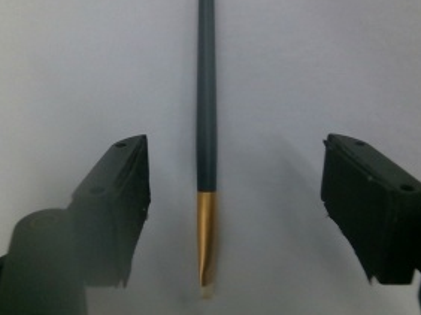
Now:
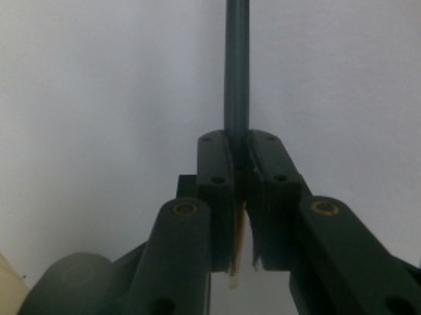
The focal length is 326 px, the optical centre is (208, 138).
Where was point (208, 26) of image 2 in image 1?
[162, 28]
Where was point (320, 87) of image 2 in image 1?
[273, 82]
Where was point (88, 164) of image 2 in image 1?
[43, 171]
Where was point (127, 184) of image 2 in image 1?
hidden
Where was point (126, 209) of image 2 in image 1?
hidden
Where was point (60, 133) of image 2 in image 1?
[14, 140]
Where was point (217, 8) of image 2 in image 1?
[170, 11]
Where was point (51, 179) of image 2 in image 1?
[3, 190]
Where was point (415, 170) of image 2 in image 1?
hidden
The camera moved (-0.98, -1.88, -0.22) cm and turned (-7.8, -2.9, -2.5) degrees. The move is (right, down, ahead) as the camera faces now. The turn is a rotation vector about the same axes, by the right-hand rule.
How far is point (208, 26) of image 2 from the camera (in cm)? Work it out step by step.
Match in image 1: (162, 28)
Lens distortion: small
Without the rotation = (162, 28) rotated by (7.8, 2.9, 2.5) degrees = (183, -25)
Disparity in y = -25 - 26 = -51 px
Pixels from centre = -25 - 138 = -163 px
Depth = (focal length * move down - pixels from centre * move ahead) / disparity = (326 * (-1.88) - (-163) * (-0.22)) / (-51) = (-612.88 - 35.86) / (-51) = -648.74 / (-51) = 12.7 cm
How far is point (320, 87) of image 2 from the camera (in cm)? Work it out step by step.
Match in image 1: (273, 82)
Lens distortion: small
Without the rotation = (273, 82) rotated by (7.8, 2.9, 2.5) degrees = (296, 37)
Disparity in y = 37 - 87 = -50 px
Pixels from centre = 37 - 138 = -101 px
Depth = (focal length * move down - pixels from centre * move ahead) / disparity = (326 * (-1.88) - (-101) * (-0.22)) / (-50) = (-612.88 - 22.22) / (-50) = -635.1 / (-50) = 12.7 cm
